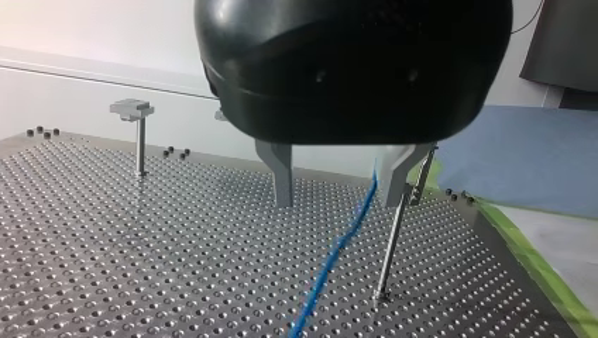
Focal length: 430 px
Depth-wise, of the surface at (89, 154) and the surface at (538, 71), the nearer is the surface at (89, 154).
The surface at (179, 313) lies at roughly 0.370 m from the camera.
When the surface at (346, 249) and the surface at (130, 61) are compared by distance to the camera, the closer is the surface at (346, 249).
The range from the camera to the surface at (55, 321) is 0.338 m.
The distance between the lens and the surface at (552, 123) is 1.166 m.
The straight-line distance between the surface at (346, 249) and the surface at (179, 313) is 0.227 m.
